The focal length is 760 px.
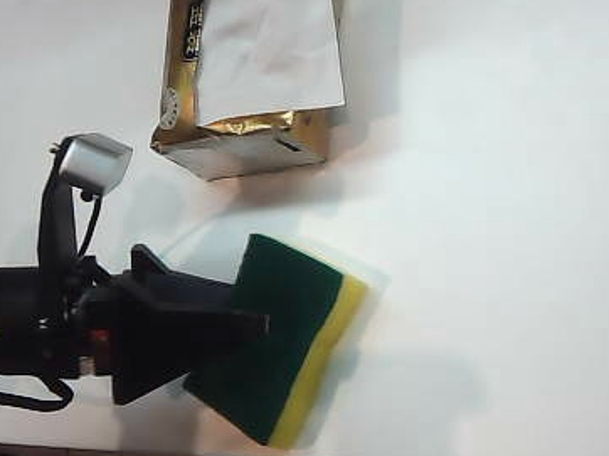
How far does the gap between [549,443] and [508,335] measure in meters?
0.055

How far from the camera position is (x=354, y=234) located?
1.444 feet

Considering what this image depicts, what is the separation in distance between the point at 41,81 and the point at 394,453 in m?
0.447

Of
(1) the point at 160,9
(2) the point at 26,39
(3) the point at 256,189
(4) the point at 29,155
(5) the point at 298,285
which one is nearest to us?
(5) the point at 298,285

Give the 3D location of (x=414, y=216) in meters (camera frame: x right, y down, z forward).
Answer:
(0.061, -0.007, 0.420)

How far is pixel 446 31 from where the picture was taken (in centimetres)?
43.8

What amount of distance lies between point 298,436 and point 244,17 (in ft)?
0.782

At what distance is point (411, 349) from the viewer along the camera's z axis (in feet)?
1.313

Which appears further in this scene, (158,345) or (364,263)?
(364,263)

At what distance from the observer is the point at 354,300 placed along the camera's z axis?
16.84 inches

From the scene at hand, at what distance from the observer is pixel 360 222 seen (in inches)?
17.31

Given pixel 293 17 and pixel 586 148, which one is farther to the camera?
pixel 293 17

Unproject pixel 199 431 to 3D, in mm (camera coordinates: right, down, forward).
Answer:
(-65, 125, 467)

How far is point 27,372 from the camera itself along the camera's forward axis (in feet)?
1.279

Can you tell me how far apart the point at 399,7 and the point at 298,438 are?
0.848 ft

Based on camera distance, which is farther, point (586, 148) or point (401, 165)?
point (401, 165)

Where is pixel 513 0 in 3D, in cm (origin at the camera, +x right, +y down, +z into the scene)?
(11.3, -12.2, 41.8)

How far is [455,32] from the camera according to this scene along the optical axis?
43.5 centimetres

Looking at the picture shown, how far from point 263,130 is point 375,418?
0.556 ft

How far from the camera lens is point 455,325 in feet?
1.275

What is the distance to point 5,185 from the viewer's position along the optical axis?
0.655 meters

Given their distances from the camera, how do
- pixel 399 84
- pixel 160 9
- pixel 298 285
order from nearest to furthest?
pixel 298 285
pixel 399 84
pixel 160 9

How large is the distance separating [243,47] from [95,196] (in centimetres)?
12.1
